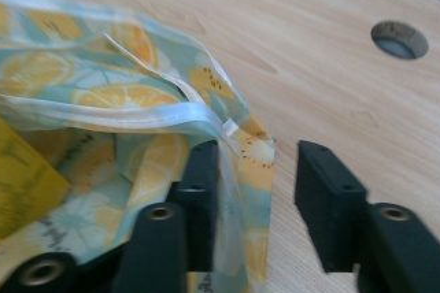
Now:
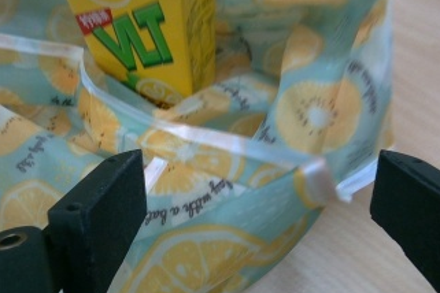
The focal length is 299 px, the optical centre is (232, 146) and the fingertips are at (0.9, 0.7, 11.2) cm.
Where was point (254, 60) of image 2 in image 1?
[118, 161]
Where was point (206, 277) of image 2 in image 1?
out of view
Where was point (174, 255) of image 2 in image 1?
out of view
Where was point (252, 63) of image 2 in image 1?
[116, 165]
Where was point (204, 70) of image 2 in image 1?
[28, 197]
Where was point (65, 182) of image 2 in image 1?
out of view
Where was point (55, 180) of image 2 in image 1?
out of view
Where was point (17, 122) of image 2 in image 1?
out of view
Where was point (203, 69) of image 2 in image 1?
[24, 197]
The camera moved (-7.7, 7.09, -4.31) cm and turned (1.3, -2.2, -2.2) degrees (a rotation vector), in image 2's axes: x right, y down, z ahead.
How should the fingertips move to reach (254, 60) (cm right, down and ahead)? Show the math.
Same point in image 1: (118, 161)
Lens distortion: small
Without the rotation = (118, 161) rotated by (-1.3, 2.2, 2.2) degrees = (130, 163)
Parallax in x = 130 - 254 = -124 px
Pixels from centre = 130 - 232 = -102 px
Depth = (focal length * move right - pixels from centre * move ahead) / parallax = (299 * (-7.7) - (-102) * (-4.31)) / (-124) = (-2302.3 - 439.62) / (-124) = -2741.92 / (-124) = 22.1 cm
Right of the camera = (x - centre x) * depth / focal length = (254 - 232) * 22.1 / 299 = 1.6 cm
Down from the camera = (y - centre y) * depth / focal length = (60 - 146) * 22.1 / 299 = -6.4 cm
From the fingertips = (right, down, depth) - fingertips = (1.6, -6.4, 22.1) - (0.9, 0.7, 11.2) = (0.7, -7.1, 10.9) cm
Would the fingertips close on that exact spot? no
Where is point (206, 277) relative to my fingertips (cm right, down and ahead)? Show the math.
Same point in image 1: out of view, so can't triangulate
Depth ≈ 12.5 cm
Right of the camera = (x - centre x) * depth / focal length = (206 - 232) * 12.5 / 299 = -1.1 cm
Down from the camera = (y - centre y) * depth / focal length = (277 - 146) * 12.5 / 299 = 5.5 cm
From the fingertips = (right, down, depth) - fingertips = (-1.1, 5.5, 12.5) - (0.9, 0.7, 11.2) = (-2.0, 4.8, 1.3) cm
Would the fingertips close on that exact spot? no
